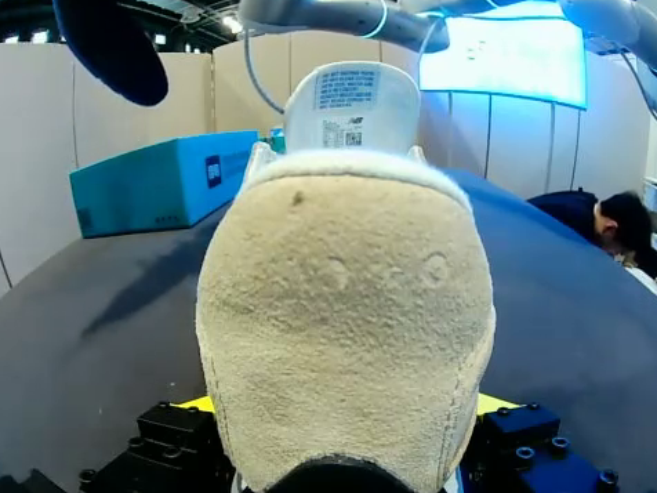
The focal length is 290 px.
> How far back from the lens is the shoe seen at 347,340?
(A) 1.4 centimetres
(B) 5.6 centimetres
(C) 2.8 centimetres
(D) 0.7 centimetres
B
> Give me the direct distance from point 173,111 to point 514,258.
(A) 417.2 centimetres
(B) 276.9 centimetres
B
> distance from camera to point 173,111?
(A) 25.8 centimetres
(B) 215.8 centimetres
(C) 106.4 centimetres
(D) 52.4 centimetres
B
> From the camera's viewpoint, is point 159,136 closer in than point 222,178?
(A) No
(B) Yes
A
